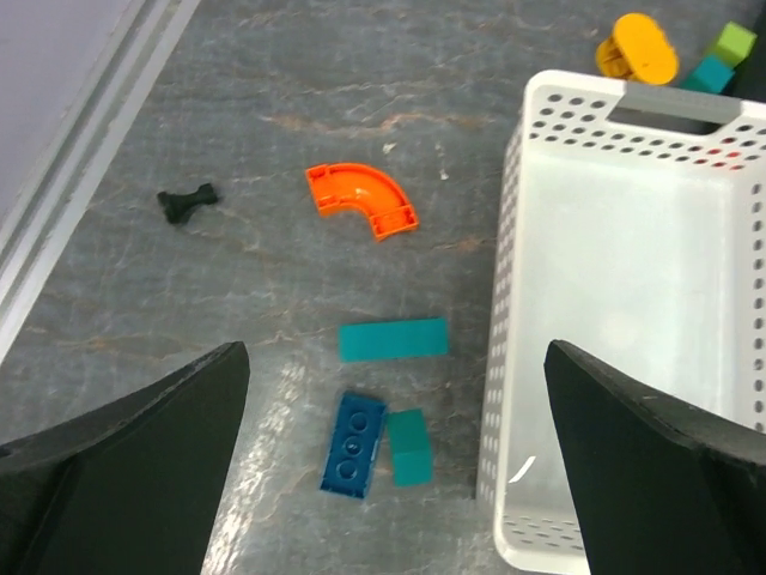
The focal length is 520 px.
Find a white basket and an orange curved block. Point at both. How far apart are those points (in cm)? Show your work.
White basket: at (672, 238), depth ≈ 40.1 cm
Orange curved block: at (351, 186), depth ≈ 37.8 cm
Difference across the image ≈ 24.9 cm
Depth difference = 40.1 − 37.8 = 2.3 cm
Distance = √(difference across the image² + depth difference²) = √(24.9² + 2.3²) = 25.0 cm
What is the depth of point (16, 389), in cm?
34.4
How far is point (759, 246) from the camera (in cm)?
37.8
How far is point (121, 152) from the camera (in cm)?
37.8
